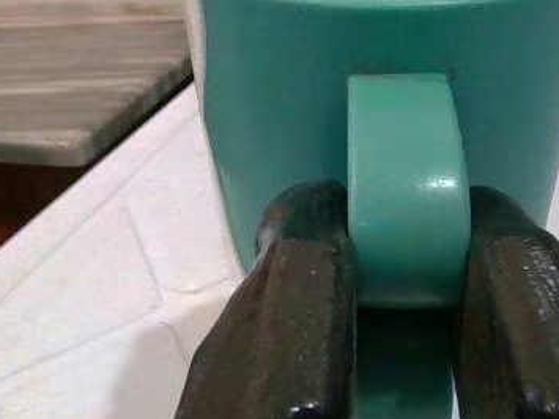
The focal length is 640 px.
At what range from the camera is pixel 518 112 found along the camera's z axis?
0.11m

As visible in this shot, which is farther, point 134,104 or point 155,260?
point 134,104

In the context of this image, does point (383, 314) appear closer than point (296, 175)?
Yes

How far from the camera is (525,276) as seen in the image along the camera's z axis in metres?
0.07

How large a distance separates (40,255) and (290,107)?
217 millimetres

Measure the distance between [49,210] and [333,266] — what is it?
28.1cm

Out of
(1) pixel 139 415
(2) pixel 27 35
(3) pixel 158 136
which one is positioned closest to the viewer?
(1) pixel 139 415

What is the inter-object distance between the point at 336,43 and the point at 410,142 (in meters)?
0.02

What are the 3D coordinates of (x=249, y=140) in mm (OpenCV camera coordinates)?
(-5, -13, 118)

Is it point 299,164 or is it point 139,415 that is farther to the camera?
point 139,415

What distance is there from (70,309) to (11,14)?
0.50 metres

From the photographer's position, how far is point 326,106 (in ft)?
0.33

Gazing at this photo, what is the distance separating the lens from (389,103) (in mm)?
89

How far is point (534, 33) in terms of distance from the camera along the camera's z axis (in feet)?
0.32

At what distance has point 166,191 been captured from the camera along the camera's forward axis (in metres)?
0.33

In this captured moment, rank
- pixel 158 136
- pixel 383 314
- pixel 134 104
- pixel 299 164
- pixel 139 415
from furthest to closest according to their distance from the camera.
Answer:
pixel 134 104
pixel 158 136
pixel 139 415
pixel 299 164
pixel 383 314

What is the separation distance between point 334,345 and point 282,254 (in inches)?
0.54

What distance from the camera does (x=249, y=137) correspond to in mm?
118

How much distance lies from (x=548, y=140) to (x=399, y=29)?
1.95 inches

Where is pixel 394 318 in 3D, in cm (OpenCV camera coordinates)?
(1.5, 1.4, 8.3)

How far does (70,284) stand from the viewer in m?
0.27

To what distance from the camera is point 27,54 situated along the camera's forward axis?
0.54 m

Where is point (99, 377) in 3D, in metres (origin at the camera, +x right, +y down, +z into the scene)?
(-0.060, 0.057, 0.228)
